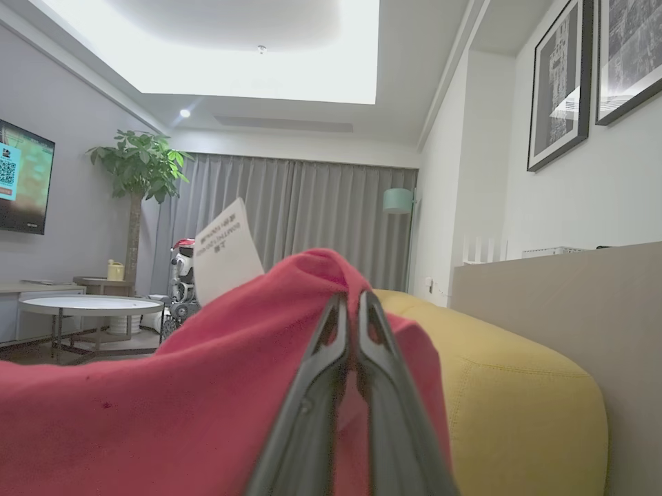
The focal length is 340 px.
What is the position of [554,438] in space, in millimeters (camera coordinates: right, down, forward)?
(381, 325, 526)

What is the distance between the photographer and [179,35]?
2.825 m

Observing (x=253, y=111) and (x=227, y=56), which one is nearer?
(x=227, y=56)

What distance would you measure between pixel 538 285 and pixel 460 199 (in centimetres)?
115.9

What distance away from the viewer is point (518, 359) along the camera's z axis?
590 mm

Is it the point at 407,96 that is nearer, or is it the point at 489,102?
the point at 489,102

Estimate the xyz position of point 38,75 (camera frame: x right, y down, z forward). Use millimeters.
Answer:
(-2224, -1313, 2695)

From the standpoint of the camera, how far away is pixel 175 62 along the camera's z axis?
322.6cm

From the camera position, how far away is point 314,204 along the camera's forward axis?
4.155 m

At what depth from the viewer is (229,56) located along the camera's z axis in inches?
119.13

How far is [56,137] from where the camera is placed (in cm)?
287.1

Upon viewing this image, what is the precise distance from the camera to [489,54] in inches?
82.80

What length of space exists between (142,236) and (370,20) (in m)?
3.020

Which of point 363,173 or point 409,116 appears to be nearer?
point 409,116

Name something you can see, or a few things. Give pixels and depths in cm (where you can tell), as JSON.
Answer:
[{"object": "beige ledge", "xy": [633, 331], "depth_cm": 54.5}, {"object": "round table", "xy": [91, 304], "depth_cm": 216.2}, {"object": "potted plant", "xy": [140, 173], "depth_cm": 344.2}, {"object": "garment", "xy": [184, 400]}, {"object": "white label", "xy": [226, 252]}]

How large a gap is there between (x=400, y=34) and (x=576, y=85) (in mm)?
1489

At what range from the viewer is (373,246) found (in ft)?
13.176

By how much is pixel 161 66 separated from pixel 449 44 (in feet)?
8.462
